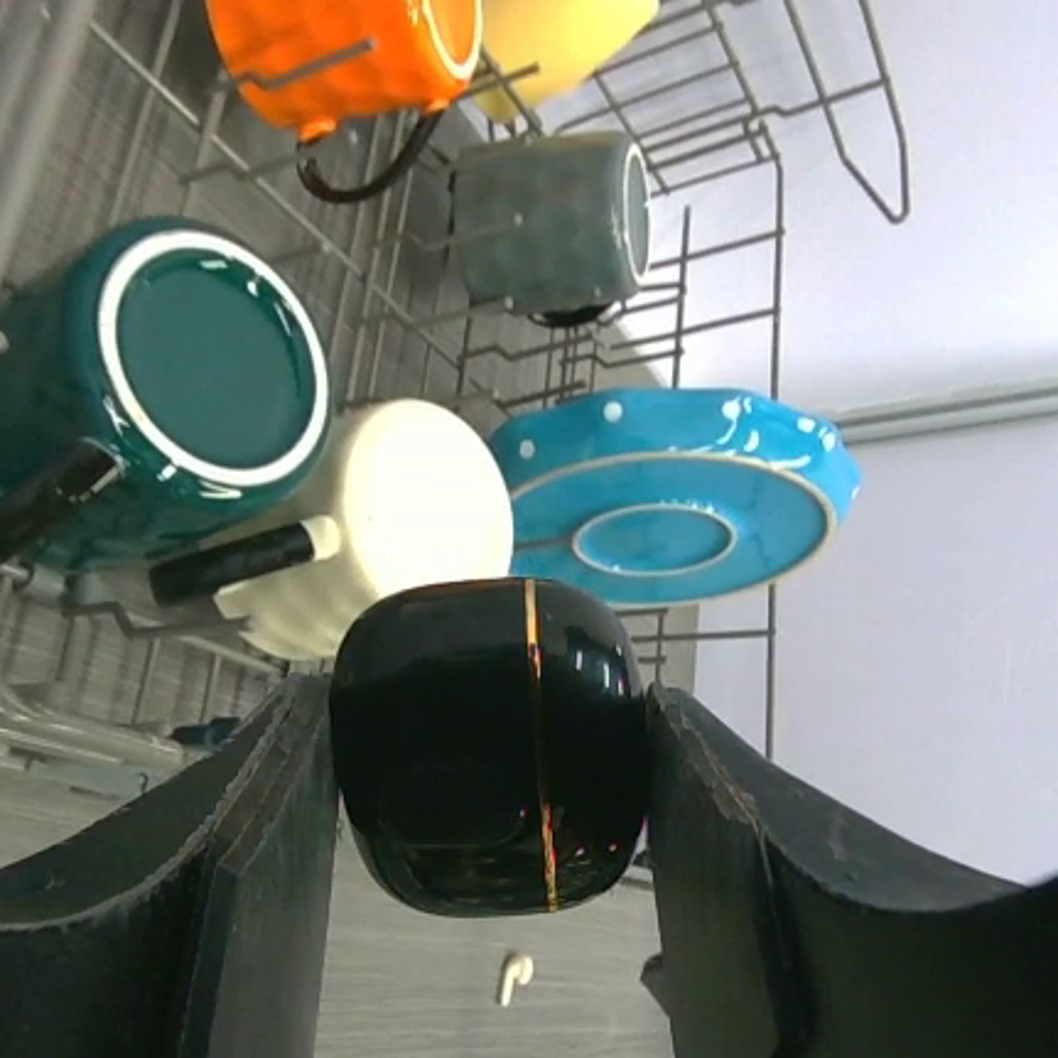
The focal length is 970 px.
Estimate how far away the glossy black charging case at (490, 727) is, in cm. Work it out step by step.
Real span ≈ 5.0 cm
Edge pixels: (480, 580), (503, 913)
Span in pixels = sqrt((503 - 480)^2 + (913 - 580)^2) = 334 px
Distance from the camera = focal length * real span / span in pixels = 970 * 5.0 / 334 = 14.5 cm
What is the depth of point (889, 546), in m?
0.918
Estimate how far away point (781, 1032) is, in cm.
7.8
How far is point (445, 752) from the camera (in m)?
0.134
